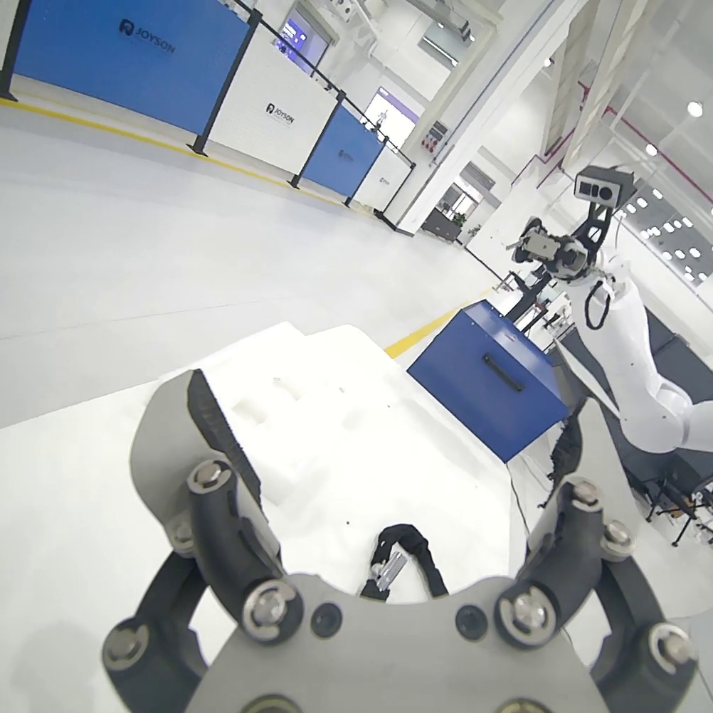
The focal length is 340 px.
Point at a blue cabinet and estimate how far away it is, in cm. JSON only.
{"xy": [494, 385], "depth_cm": 93.8}
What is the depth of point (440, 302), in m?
4.62
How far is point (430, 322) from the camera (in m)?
3.67
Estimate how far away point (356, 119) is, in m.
4.11
